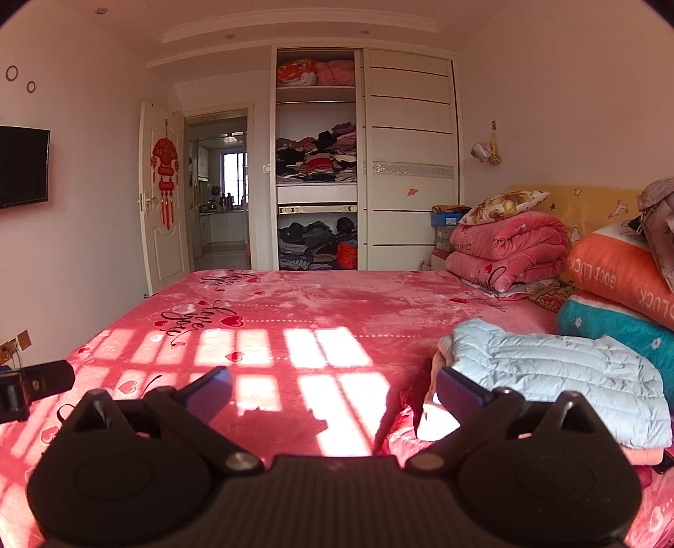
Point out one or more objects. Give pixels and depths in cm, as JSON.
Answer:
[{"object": "pink bed", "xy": [320, 304], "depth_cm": 102.3}, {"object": "open door", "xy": [162, 202], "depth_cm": 224.7}, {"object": "open wardrobe", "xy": [316, 169], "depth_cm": 236.6}, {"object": "pale blue quilted jacket", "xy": [548, 371], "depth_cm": 36.3}]

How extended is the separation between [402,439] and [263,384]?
28.5 centimetres

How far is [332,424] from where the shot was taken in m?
0.466

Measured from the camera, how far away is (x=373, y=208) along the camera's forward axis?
237.7 cm

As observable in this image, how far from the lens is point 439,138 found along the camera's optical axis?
2.252 m

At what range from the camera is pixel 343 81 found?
2120 millimetres

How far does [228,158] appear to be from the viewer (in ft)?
16.417

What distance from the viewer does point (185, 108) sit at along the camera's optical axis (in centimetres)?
231.4

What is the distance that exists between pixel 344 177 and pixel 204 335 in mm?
1954

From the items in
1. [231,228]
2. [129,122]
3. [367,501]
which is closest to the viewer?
[367,501]

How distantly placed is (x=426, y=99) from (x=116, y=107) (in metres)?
2.372

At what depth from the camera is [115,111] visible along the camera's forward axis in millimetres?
1467

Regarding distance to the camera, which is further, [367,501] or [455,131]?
[455,131]

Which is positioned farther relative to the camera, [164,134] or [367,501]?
[164,134]

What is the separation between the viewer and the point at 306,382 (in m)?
0.582

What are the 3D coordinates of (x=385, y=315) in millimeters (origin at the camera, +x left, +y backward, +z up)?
(-143, -941, -63)

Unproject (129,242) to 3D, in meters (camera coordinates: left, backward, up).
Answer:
(1.497, -1.883, 0.373)

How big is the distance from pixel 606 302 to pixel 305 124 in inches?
100.24
